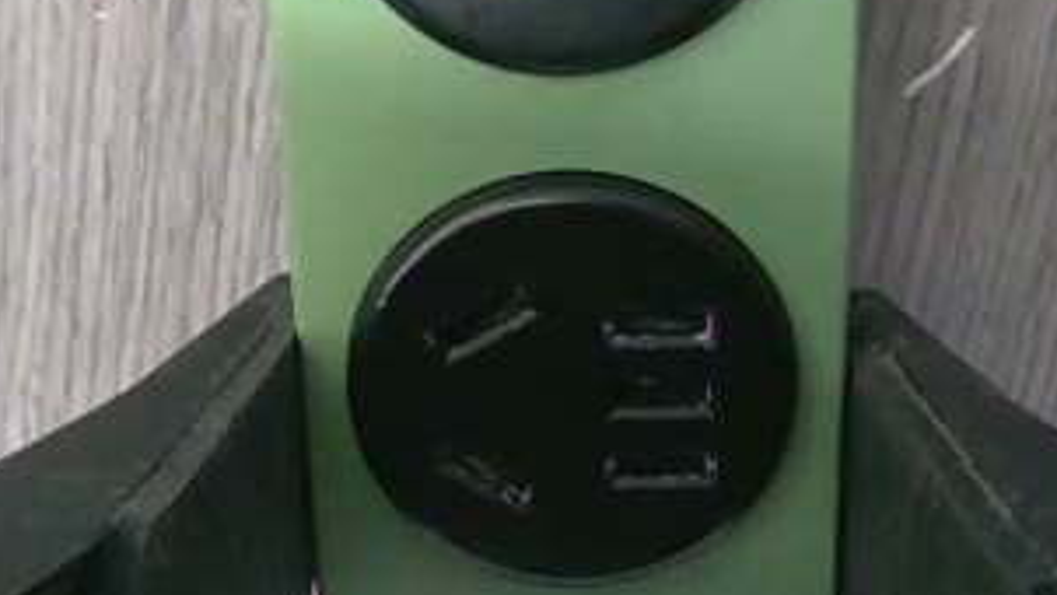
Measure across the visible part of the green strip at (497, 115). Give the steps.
True size ~ 4.3 cm
Edges: (288, 115), (852, 115)
Apparent size = 852 - 288 = 564 px
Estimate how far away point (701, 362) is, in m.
0.117
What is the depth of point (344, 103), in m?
0.116
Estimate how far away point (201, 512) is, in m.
0.093
